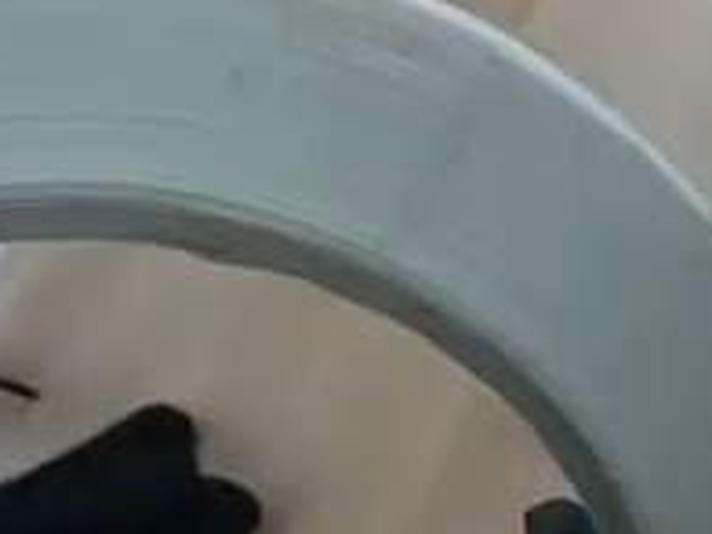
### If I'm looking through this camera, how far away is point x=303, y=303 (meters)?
Approximately 0.350 meters.

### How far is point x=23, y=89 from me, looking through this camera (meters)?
Approximately 0.081 meters.

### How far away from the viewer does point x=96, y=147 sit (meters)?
Approximately 0.081 meters.

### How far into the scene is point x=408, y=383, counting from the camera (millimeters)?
Approximately 323 millimeters.

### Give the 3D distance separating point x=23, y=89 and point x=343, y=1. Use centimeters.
Approximately 2.0 centimeters.

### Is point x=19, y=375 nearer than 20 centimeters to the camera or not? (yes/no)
No.

